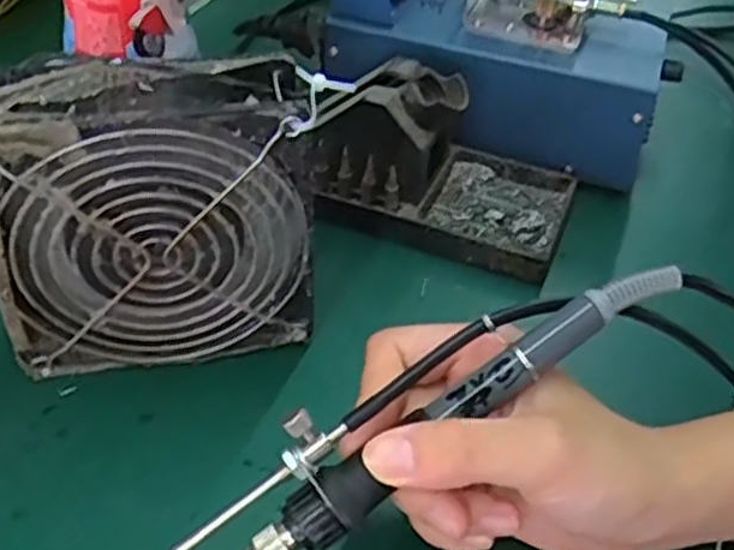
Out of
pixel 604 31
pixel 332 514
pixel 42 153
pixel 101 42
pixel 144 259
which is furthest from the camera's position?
pixel 604 31

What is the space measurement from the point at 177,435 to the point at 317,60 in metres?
0.230

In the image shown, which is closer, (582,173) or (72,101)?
(72,101)

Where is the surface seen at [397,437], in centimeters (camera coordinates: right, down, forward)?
(0.9, 4.8, 24.8)

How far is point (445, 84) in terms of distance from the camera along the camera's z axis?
0.413 meters

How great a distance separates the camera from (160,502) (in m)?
0.313

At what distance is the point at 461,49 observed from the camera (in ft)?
1.436

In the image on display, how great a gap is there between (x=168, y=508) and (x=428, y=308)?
5.92 inches

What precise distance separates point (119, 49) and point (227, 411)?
6.80 inches

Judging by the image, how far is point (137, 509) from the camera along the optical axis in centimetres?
31.1

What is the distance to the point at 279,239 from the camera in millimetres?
326

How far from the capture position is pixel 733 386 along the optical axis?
1.065 ft

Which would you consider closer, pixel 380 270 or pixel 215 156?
pixel 215 156

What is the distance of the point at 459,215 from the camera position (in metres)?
0.436

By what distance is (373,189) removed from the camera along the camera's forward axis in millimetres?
418

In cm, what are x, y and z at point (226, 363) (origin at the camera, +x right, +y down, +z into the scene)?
(-6.0, 3.8, 36.1)

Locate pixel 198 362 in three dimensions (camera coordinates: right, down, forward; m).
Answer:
(-0.072, 0.037, 0.362)

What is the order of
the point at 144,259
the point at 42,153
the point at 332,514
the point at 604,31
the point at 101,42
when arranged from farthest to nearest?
the point at 604,31 → the point at 101,42 → the point at 144,259 → the point at 42,153 → the point at 332,514

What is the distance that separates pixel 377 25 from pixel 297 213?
0.168 metres

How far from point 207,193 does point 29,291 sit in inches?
3.05

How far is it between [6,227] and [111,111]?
5.6 cm

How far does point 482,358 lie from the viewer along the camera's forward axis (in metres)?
0.277

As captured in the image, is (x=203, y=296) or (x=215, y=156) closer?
(x=215, y=156)
